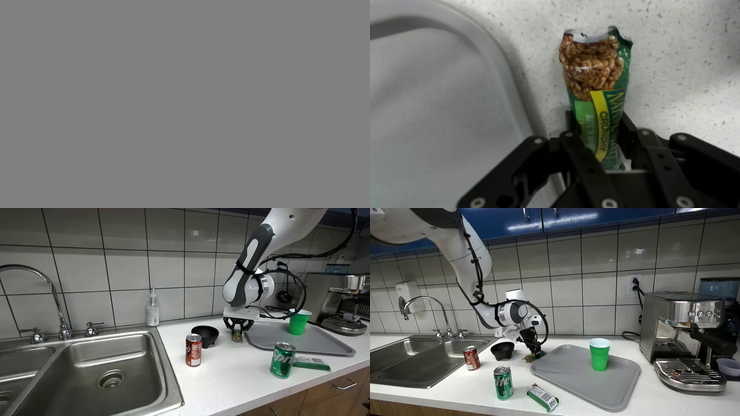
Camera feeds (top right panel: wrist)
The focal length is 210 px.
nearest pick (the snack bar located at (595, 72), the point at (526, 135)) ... the snack bar located at (595, 72)
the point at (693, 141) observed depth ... 12 centimetres
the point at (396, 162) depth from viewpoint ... 20 centimetres
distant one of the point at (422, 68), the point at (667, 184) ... the point at (422, 68)
